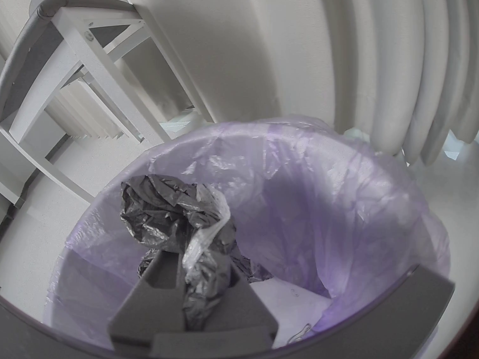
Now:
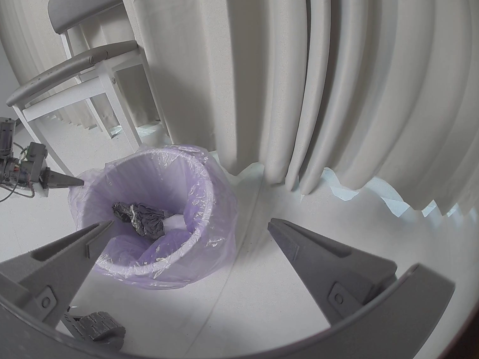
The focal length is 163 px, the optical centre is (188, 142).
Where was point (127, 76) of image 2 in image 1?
[136, 58]
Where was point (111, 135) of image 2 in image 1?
[140, 139]
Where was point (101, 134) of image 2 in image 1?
[130, 141]
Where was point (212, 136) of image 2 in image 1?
[276, 103]
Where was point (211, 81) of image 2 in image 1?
[255, 7]
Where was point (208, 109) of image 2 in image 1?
[263, 57]
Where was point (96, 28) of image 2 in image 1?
hidden
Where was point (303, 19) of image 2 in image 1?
out of view
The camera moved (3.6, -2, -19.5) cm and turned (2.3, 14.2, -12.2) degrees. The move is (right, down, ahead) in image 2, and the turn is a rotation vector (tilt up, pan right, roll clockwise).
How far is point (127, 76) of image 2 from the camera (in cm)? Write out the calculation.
Same point in image 1: (136, 58)
Lens distortion: too large to triangulate
Estimated depth: about 68.5 cm
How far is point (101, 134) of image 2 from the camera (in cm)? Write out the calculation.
Same point in image 1: (130, 141)
Lens distortion: too large to triangulate
Estimated depth: about 92.4 cm
